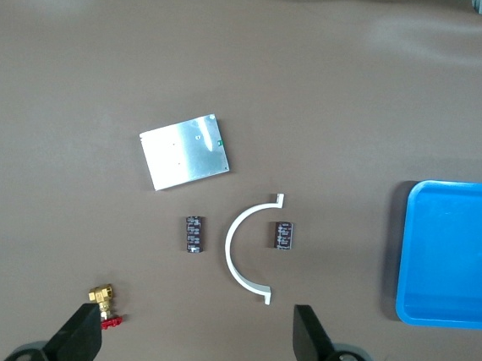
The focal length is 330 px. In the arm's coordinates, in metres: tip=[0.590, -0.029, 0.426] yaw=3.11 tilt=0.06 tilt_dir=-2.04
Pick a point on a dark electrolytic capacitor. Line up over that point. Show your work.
Dark electrolytic capacitor: pixel (284, 236)
Where the gripper would land: (206, 224)
Gap right in the picture: about 0.136 m
Gap up in the picture: about -0.021 m
Picture right, in the arm's axes = (cos(yaw), sin(yaw)) = (cos(3.11), sin(3.11)) = (-1.000, 0.032)
Picture up, in the arm's axes = (-sin(yaw), cos(yaw)) = (-0.032, -1.000)
Move = gap right * picture right + gap up * picture up = 0.136 * (-1.000, 0.032) + (-0.021) * (-0.032, -1.000) = (-0.135, 0.025) m
New position = tip + move = (0.590, -0.029) + (-0.135, 0.025) = (0.455, -0.004) m
Distance to move = sqrt((-0.135)^2 + 0.025^2) = 0.137 m
Lined up to begin with (within 0.02 m)? 0.137 >= 0.02, so no
